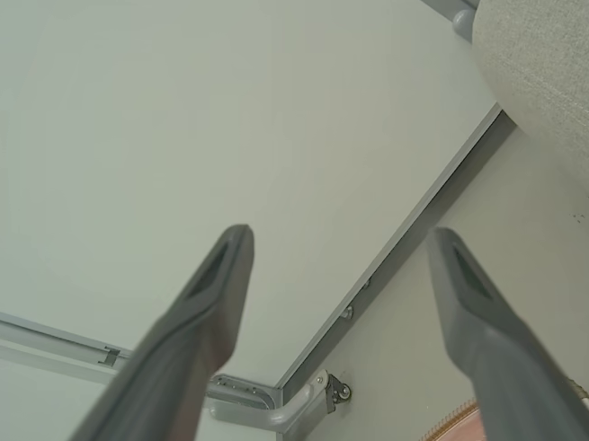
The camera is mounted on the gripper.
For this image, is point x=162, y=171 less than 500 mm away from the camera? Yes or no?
no
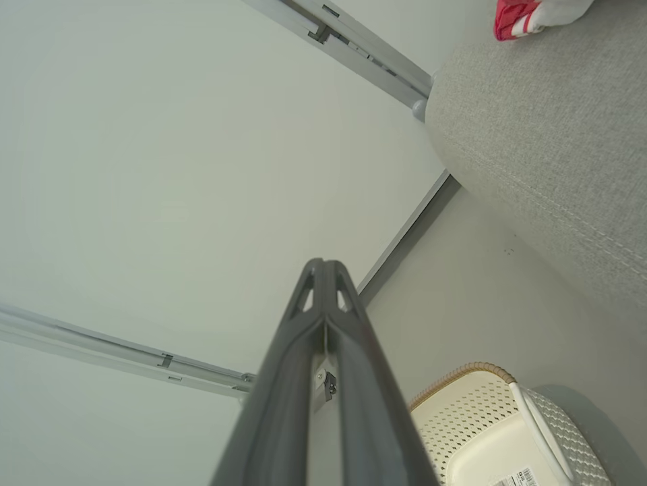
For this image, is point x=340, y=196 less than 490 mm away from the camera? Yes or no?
no
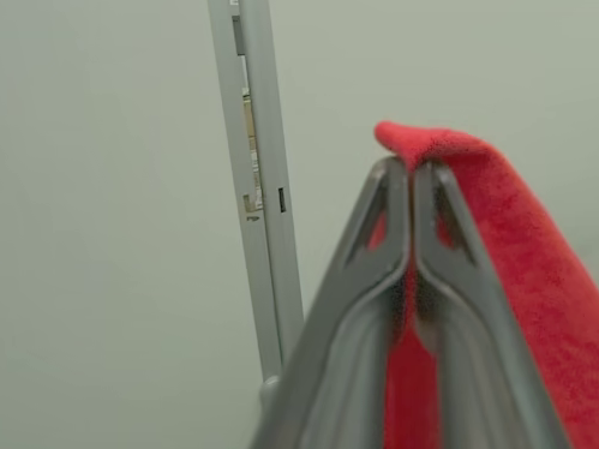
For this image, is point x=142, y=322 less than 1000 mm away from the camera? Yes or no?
yes
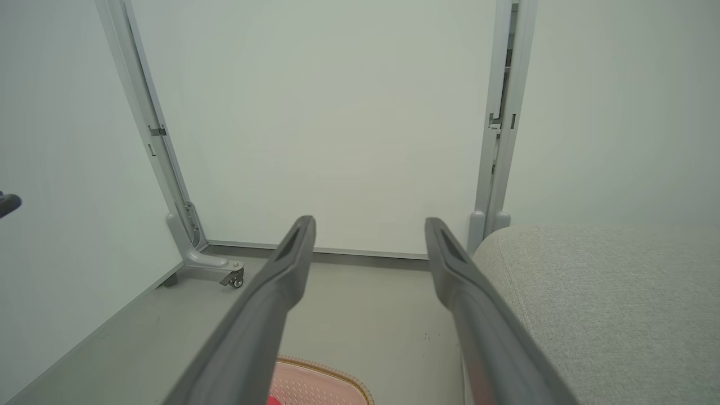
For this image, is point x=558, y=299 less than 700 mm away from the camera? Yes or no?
yes
